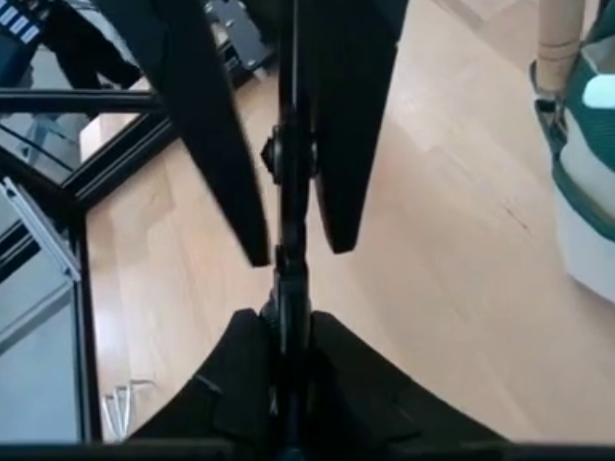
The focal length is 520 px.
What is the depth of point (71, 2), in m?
1.786
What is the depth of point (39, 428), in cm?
192.4
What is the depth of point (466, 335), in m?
0.332
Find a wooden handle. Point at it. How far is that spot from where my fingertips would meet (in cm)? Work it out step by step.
Where the fingertips would meet: pixel (290, 336), depth ≈ 10.9 cm
Wooden handle: pixel (556, 21), depth ≈ 21.7 cm
Ahead = object depth - fingertip depth = 21.7 - 10.9 = 10.8 cm
Right of the fingertips ≈ 12.3 cm
Down from the fingertips ≈ -11.4 cm
Distance = sqrt(ahead^2 + right^2 + down^2) = sqrt(10.8^2 + 12.3^2 + (-11.4)^2) = 19.9 cm
